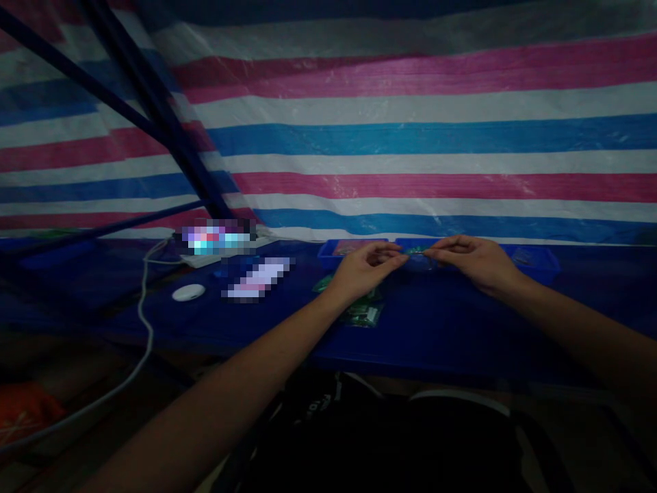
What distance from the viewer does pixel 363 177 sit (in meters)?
0.530

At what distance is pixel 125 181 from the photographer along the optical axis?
789 millimetres

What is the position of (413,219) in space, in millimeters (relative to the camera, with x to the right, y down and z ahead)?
(221, -94, 548)

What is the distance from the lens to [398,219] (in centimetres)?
56.2

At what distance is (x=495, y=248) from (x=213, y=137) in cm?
67.1

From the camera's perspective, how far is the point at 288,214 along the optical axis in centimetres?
68.3

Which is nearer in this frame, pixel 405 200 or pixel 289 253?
pixel 405 200

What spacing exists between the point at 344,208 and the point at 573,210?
54.5 cm

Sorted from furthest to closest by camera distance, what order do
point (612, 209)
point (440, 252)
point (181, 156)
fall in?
1. point (181, 156)
2. point (612, 209)
3. point (440, 252)

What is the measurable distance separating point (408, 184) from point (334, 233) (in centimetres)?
27.7

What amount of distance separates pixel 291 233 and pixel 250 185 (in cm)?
19.8

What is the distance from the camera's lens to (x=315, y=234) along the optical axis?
2.286 feet

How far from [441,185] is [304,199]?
1.187 ft

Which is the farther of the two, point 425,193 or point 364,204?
point 364,204

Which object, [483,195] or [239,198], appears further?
[239,198]

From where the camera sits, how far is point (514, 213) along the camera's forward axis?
46.4 cm

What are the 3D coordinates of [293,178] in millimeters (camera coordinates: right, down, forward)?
(-82, -224, 590)

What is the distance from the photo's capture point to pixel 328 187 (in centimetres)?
54.2

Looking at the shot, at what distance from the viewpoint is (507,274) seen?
0.785 feet

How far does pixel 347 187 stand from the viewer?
0.555 meters

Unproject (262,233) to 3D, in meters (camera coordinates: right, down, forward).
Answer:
(-0.181, -0.048, 0.687)

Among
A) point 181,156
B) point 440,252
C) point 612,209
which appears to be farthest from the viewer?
point 181,156

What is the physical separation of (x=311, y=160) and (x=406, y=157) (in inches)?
8.62
